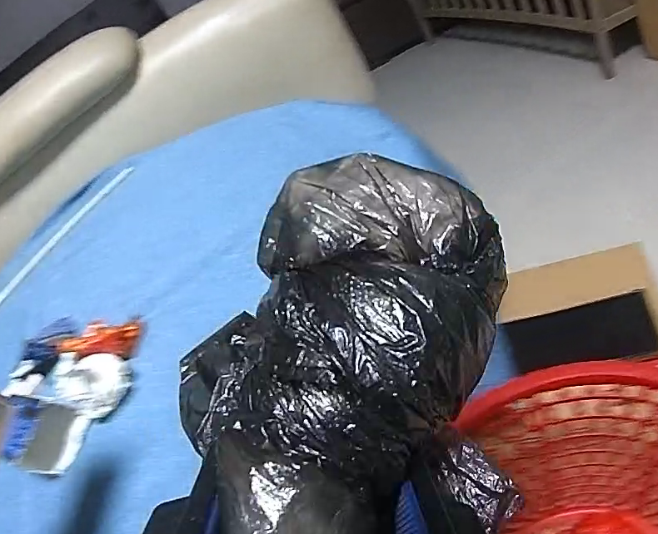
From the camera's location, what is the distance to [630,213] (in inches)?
43.56

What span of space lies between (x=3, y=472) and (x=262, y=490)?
15.52 inches

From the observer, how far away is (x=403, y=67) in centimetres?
248.6

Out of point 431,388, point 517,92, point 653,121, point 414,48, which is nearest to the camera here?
point 431,388

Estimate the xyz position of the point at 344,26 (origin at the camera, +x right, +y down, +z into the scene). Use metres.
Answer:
(0.035, -0.498, 0.972)

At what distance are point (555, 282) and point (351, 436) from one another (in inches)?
17.42

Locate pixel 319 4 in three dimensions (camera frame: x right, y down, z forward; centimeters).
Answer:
(-1.4, -50.7, 89.4)

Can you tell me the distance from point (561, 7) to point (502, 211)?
98.2 centimetres

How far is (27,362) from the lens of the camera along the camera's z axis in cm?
41.2

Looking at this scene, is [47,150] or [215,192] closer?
[215,192]

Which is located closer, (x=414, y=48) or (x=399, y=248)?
(x=399, y=248)

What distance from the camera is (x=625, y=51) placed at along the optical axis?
5.600 ft

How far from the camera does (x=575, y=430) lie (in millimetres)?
276

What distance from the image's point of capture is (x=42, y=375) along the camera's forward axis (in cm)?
42.1

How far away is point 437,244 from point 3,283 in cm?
86.2

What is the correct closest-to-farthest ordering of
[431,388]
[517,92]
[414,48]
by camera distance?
1. [431,388]
2. [517,92]
3. [414,48]

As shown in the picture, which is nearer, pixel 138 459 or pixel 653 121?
pixel 138 459

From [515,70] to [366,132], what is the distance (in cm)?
177.7

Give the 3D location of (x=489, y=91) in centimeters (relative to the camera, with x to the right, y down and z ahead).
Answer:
(63.5, -70.5, 188.6)

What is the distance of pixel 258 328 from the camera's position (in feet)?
0.355

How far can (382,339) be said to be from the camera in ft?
0.318

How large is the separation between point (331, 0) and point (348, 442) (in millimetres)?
1005

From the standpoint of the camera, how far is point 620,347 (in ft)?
1.273
